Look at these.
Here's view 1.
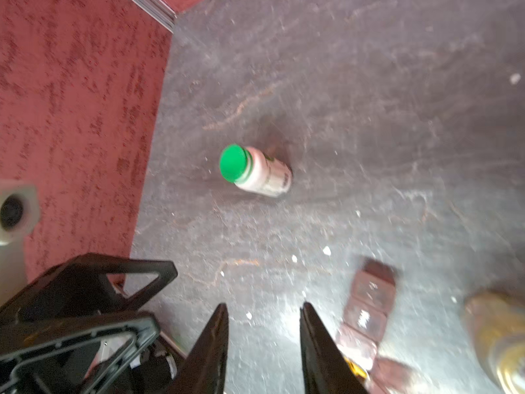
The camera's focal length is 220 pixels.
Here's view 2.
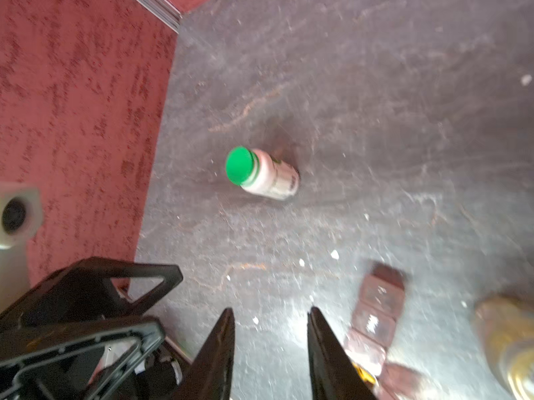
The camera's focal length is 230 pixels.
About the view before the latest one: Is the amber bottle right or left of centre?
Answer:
right
